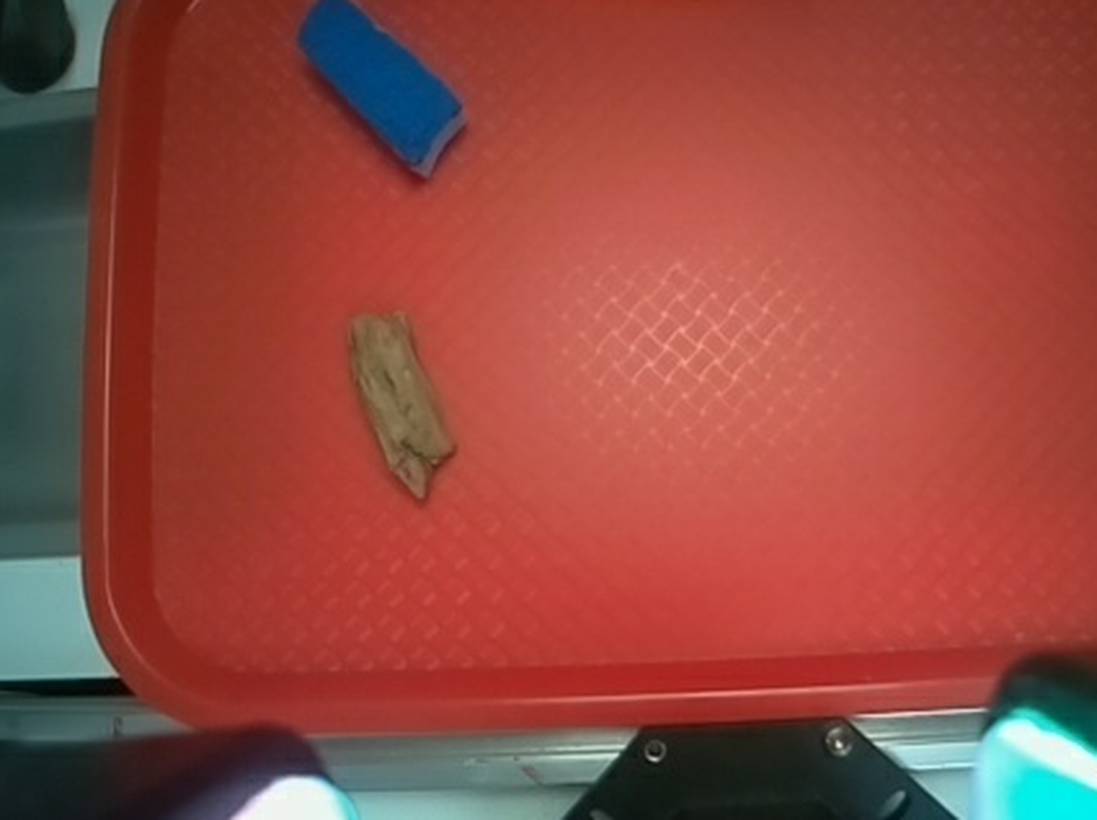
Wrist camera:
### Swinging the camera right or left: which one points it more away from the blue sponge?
right

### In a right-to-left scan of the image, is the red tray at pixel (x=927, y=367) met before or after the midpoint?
before

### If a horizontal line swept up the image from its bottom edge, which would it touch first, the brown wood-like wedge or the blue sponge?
the brown wood-like wedge

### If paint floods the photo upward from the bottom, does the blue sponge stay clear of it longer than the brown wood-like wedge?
yes

